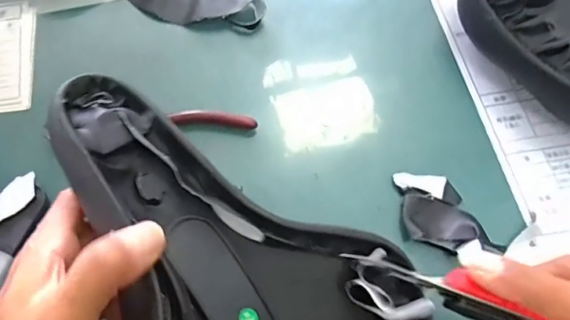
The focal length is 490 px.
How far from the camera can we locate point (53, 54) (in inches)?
15.09

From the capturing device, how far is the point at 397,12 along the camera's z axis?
427 millimetres

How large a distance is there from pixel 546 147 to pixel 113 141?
31.6cm

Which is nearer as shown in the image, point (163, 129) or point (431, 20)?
point (163, 129)

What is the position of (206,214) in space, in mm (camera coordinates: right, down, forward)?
(-40, 27, 235)

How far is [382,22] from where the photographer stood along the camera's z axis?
1.394 ft

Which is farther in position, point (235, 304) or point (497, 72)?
point (497, 72)

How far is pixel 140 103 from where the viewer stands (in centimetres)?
23.5

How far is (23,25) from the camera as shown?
0.394 metres

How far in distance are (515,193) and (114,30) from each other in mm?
336

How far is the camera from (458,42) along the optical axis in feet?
1.382

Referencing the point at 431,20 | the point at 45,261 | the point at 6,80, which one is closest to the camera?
the point at 45,261

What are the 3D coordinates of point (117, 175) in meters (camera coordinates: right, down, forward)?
(-0.079, 0.007, 0.217)

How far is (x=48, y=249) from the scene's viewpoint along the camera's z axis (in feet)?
0.671

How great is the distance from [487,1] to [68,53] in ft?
1.074

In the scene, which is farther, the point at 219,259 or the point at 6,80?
the point at 6,80

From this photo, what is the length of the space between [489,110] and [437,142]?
5.0 centimetres

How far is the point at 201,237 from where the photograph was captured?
227 mm

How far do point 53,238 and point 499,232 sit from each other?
286 millimetres

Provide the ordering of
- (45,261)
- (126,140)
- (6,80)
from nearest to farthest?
(45,261), (126,140), (6,80)

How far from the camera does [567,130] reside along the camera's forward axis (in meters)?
0.391

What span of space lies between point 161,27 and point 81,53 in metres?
0.071

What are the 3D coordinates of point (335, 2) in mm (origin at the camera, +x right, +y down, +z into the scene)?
(40, -135, 429)
